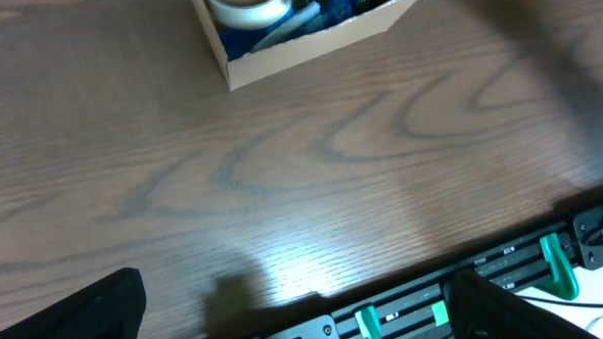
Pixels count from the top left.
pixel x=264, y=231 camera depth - 35.9 cm
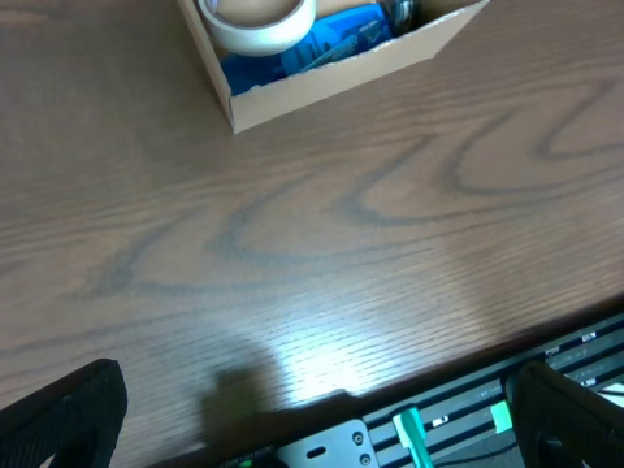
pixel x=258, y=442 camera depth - 35.7 cm
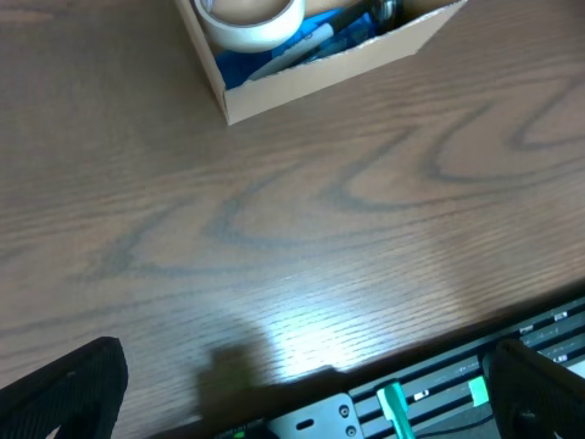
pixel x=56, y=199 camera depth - 34.3 cm
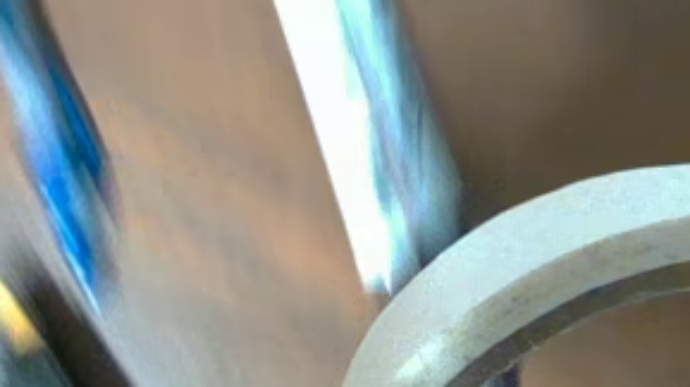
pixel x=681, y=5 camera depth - 21.0 cm
